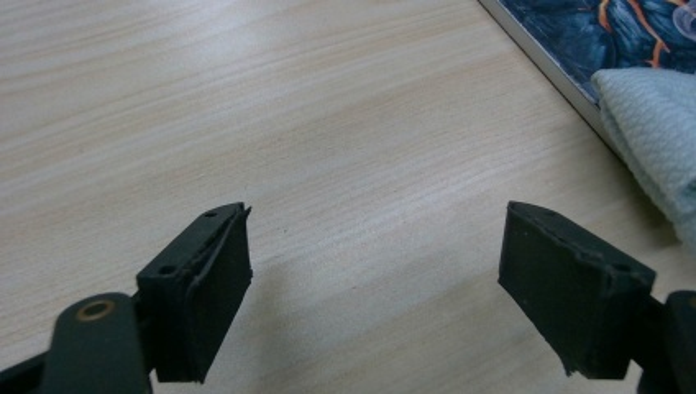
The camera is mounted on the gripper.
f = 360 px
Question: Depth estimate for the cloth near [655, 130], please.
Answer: Its depth is about 11.2 cm.

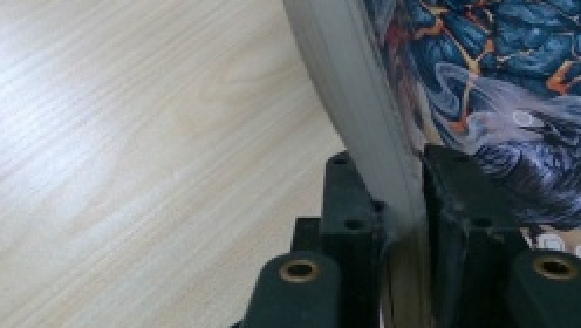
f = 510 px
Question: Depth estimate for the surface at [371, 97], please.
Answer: Its depth is about 8.2 cm.

